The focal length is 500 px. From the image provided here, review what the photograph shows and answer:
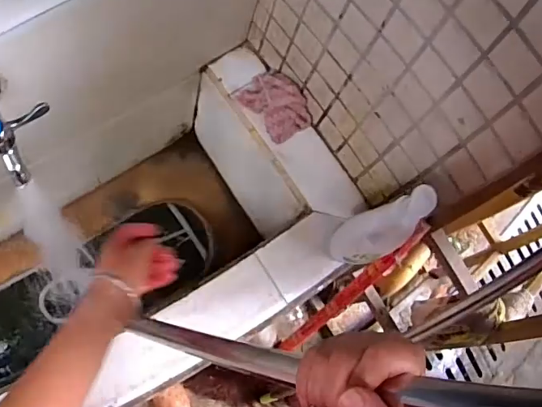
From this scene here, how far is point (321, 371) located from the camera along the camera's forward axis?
11.71 inches

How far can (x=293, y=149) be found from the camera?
73.1 centimetres

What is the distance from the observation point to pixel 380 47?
1.749 ft

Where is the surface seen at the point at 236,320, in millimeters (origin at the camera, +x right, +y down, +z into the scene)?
(-39, 151, 640)

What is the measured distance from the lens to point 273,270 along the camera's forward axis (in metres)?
0.68

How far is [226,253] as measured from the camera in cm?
94.1

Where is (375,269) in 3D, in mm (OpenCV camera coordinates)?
(183, 113, 840)

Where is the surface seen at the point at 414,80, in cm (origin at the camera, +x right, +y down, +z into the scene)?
(16.2, -12.5, 51.9)

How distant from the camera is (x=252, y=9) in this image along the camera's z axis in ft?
2.29

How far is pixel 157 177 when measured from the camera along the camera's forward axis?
3.089 feet

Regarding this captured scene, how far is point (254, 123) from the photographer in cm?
73.4

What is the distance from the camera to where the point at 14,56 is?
0.43 metres
